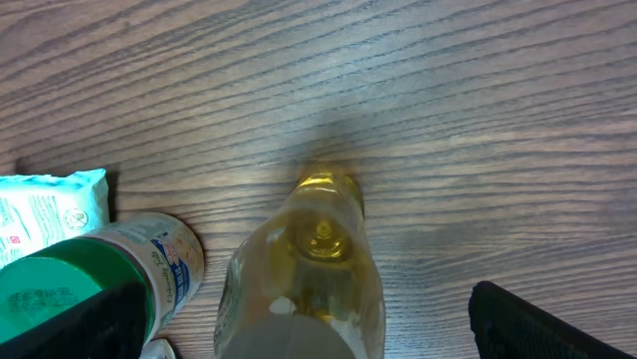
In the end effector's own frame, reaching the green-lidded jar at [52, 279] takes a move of 0.11 meters left, 0.02 meters down and 0.03 meters forward.
